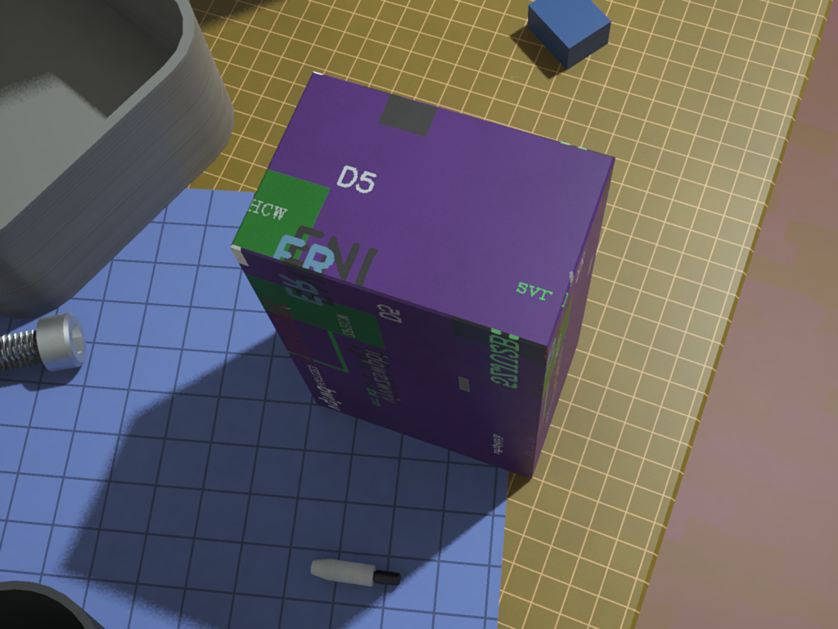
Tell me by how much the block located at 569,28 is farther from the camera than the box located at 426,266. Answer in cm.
20.2 cm
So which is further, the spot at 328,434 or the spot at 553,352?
the spot at 328,434
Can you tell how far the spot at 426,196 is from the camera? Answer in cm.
31.7 cm
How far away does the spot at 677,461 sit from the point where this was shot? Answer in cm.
44.8 cm
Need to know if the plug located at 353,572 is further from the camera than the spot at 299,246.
yes
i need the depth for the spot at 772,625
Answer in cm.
109.0 cm
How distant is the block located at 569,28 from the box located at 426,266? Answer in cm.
24.7 cm
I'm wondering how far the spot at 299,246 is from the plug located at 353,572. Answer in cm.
17.2 cm
